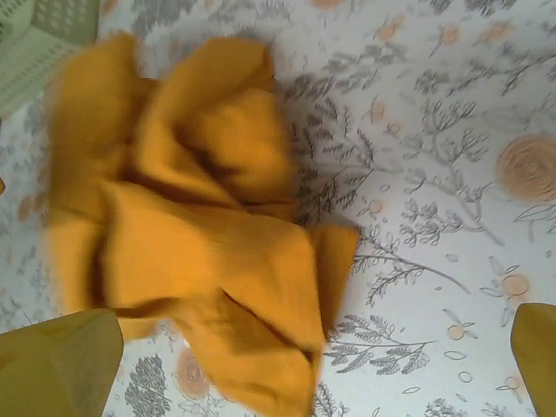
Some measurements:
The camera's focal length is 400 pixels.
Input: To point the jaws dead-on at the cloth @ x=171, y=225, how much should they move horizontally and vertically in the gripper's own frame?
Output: left by 74 mm; down by 40 mm
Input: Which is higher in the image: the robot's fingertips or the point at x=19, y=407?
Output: the robot's fingertips
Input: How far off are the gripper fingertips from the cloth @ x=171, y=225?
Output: 136 mm
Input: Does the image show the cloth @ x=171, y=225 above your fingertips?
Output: yes
